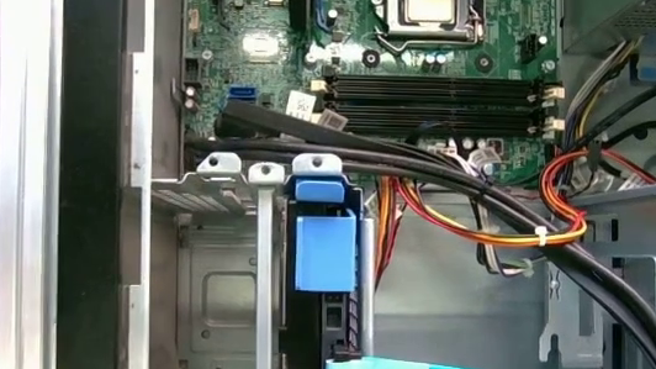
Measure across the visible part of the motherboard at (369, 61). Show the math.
Actual span ≈ 24.3 cm
Edges: (185, 61), (555, 61)
Span in pixels = 555 − 185 = 370 px
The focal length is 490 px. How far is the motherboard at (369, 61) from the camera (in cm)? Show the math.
Distance from the camera = focal length × actual span / span in pixels = 490 × 24.3 / 370 = 32.2 cm
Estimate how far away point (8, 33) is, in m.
0.324
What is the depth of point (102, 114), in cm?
15.2
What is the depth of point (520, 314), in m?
0.336
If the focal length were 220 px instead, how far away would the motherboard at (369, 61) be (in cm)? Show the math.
Distance from the camera = focal length × actual span / span in pixels = 220 × 24.3 / 370 = 14.4 cm
